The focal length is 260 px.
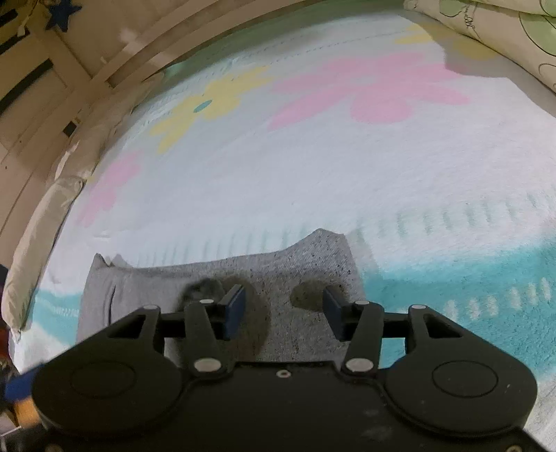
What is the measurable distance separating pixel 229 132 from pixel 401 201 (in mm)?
305

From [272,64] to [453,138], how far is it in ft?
1.492

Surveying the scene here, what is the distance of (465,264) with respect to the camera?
0.514 feet

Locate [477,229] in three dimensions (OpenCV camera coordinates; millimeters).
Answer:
(149, -1, 162)

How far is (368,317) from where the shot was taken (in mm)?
82

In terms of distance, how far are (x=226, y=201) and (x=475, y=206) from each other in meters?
0.264

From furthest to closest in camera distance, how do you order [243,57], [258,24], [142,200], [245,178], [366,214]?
[258,24], [243,57], [142,200], [245,178], [366,214]

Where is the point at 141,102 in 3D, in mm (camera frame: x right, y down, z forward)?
(-624, -554, 899)

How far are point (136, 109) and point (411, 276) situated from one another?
45.35 inches

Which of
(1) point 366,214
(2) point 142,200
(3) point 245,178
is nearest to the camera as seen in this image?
(1) point 366,214

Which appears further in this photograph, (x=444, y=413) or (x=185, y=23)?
(x=185, y=23)

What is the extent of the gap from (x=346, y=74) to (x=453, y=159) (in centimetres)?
24.8

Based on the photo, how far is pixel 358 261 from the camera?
19.3 centimetres

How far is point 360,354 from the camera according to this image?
6.2 cm

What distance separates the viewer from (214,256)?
0.264 meters

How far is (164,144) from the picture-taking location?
50.3 centimetres

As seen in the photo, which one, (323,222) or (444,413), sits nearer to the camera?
(444,413)

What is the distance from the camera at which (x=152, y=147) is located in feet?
1.739

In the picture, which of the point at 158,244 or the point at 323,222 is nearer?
the point at 323,222

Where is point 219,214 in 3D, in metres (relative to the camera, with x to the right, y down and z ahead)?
(-0.078, -0.019, 0.297)

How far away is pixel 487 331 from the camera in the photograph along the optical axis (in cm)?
12.8

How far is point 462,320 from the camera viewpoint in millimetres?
141

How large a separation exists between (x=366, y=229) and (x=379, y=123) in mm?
144
